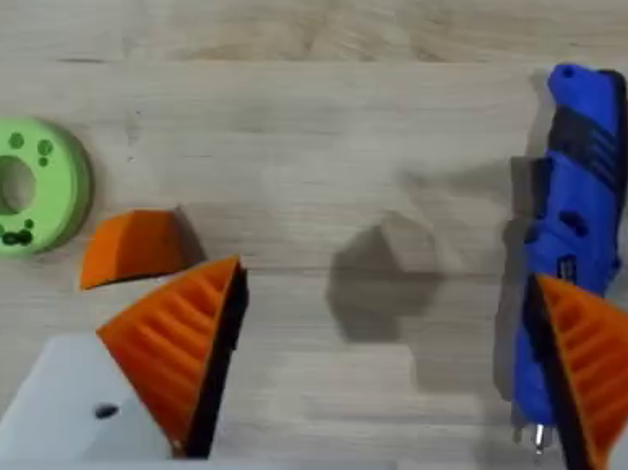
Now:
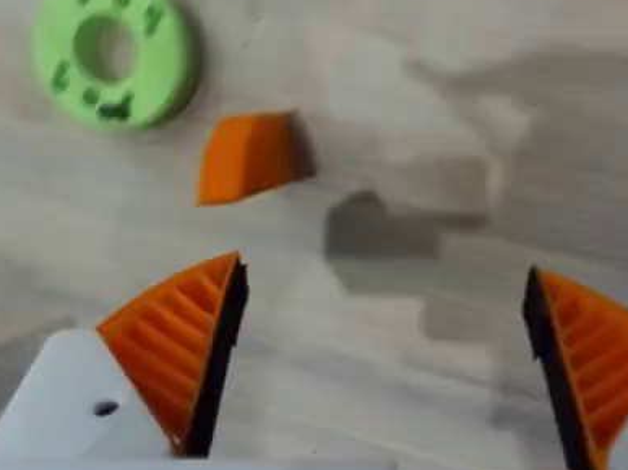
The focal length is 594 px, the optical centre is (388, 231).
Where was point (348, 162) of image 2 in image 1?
[228, 242]
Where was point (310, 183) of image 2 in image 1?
[203, 265]
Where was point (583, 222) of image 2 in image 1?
[440, 249]
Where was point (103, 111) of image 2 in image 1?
[6, 239]
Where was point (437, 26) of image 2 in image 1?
[283, 115]
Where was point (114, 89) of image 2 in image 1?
[16, 219]
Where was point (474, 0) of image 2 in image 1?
[308, 89]
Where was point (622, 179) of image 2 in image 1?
[461, 205]
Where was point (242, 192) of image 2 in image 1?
[123, 269]
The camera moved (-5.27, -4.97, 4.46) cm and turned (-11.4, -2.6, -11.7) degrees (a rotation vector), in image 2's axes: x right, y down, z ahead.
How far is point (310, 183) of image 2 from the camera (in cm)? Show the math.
In image 1: (203, 265)
Lens distortion: small
Without the rotation = (203, 265) rotated by (11.4, 2.6, 11.7) degrees = (239, 112)
Disparity in x = 239 − 310 = -71 px
Pixels from centre = 239 − 388 = -149 px
Depth = (focal length × move right − pixels from centre × move ahead) ÷ disparity = (594 × (-5.27) − (-149) × 4.46) ÷ (-71) = (-3130.38 − (-664.54)) ÷ (-71) = -2465.84 ÷ (-71) = 34.7 cm
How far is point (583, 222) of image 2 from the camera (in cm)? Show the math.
In image 1: (440, 249)
Lens distortion: small
Without the rotation = (440, 249) rotated by (11.4, 2.6, 11.7) degrees = (475, 144)
Disparity in x = 475 − 583 = -108 px
Pixels from centre = 475 − 388 = 87 px
Depth = (focal length × move right − pixels from centre × move ahead) ÷ disparity = (594 × (-5.27) − 87 × 4.46) ÷ (-108) = (-3130.38 − 388.02) ÷ (-108) = -3518.4 ÷ (-108) = 32.6 cm
